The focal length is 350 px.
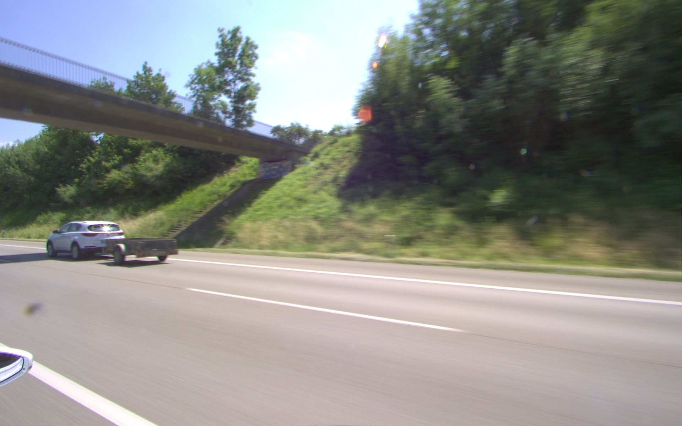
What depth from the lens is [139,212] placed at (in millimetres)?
33471

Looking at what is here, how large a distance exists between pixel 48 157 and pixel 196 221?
4391cm

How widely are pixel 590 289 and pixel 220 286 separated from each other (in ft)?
28.7

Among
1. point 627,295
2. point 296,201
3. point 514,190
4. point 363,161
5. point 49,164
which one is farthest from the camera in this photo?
point 49,164

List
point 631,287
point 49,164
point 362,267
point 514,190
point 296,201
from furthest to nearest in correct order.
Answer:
point 49,164
point 296,201
point 514,190
point 362,267
point 631,287

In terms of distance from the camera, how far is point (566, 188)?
16.0 metres

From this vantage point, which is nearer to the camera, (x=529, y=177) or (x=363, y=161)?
(x=529, y=177)

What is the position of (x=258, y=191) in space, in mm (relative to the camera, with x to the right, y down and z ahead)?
(-7192, -2316, 30375)

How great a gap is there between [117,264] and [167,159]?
1038 inches

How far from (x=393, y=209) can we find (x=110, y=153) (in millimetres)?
47524

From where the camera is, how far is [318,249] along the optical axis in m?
18.5

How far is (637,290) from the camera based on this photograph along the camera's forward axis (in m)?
8.03

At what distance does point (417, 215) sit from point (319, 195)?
9098mm

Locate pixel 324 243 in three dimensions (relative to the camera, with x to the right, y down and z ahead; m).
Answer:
(-0.90, 1.25, 18.87)

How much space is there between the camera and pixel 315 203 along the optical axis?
2374 cm

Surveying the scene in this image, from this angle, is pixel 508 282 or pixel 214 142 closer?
pixel 508 282

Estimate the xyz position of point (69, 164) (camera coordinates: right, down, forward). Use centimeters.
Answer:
(-3949, -768, 5068)

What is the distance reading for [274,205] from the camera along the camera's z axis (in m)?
25.0

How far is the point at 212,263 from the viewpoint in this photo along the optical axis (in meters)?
13.3

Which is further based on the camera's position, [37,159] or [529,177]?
[37,159]

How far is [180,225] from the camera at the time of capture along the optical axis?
28.3 meters

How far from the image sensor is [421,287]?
8428mm

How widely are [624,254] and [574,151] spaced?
6366 millimetres
